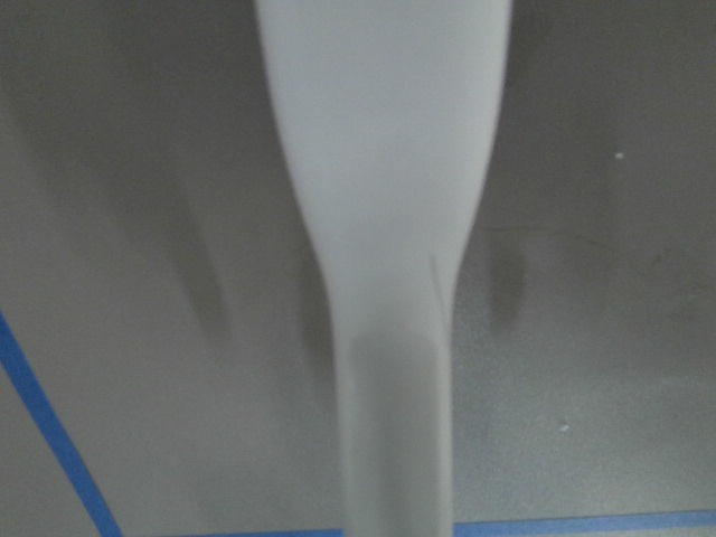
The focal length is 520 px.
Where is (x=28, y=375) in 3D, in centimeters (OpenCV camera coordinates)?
(-11.8, 3.9, 18.4)

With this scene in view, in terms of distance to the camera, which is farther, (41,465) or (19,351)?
(41,465)

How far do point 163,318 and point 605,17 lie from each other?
0.500 ft

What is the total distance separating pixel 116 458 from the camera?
205 millimetres

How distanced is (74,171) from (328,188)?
2.91 inches

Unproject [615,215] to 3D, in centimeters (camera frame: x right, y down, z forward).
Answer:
(7.4, -1.5, 14.8)

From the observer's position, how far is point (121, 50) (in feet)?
0.424

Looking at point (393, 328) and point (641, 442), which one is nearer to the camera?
point (393, 328)

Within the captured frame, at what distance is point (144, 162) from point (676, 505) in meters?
0.238

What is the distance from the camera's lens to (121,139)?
140mm

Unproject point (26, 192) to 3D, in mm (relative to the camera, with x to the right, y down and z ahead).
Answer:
(-96, -21, 149)

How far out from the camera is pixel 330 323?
0.557 ft

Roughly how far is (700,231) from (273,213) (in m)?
0.125

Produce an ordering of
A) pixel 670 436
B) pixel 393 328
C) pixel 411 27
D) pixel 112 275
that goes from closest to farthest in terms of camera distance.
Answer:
pixel 411 27 → pixel 393 328 → pixel 112 275 → pixel 670 436

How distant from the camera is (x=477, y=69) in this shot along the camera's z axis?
12.1 centimetres

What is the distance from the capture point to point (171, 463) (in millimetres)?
205

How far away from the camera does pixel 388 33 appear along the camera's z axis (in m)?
0.112

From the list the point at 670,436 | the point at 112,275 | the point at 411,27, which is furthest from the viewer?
the point at 670,436

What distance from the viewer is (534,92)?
0.434 ft

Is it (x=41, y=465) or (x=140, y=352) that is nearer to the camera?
(x=140, y=352)

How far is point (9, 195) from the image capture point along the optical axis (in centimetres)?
14.9

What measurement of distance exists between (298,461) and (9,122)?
5.89 inches

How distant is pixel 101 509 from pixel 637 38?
25.8cm
